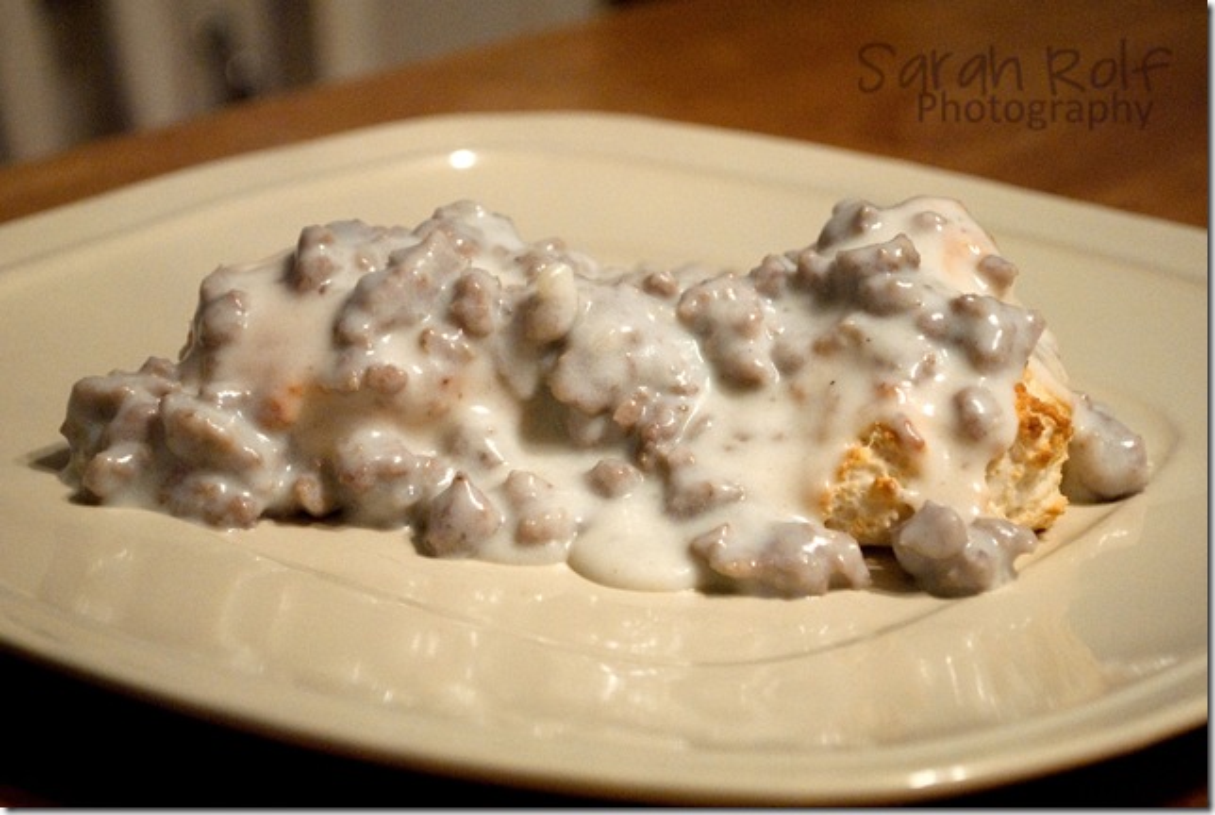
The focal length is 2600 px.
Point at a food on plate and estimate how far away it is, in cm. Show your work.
Position in the image: (621, 402)
Edges: (78, 395), (1142, 440)
Size in the image = √((1142 − 78)² + (440 − 395)²) = 1065 px
Physical size ≈ 16.5 cm
Depth = focal length × physical size ÷ size in the image = 2600 × 16.5 ÷ 1065 = 40.3 cm
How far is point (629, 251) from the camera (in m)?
0.516
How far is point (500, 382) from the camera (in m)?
0.408
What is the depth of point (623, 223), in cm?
52.8
